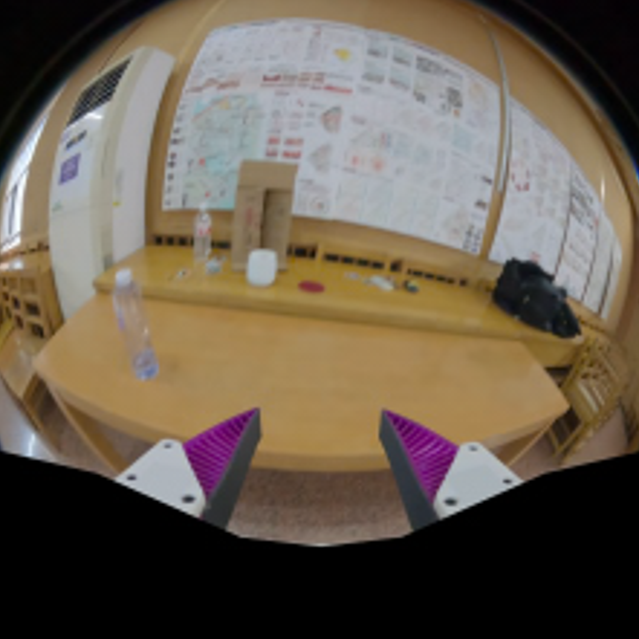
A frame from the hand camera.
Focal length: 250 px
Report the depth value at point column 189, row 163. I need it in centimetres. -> 88.9
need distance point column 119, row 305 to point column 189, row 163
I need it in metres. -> 0.923
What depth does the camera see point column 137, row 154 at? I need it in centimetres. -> 69.0
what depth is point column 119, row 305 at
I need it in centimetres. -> 34.2
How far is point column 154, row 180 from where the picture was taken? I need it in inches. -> 35.4
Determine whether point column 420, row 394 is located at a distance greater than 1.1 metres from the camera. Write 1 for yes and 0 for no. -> 0
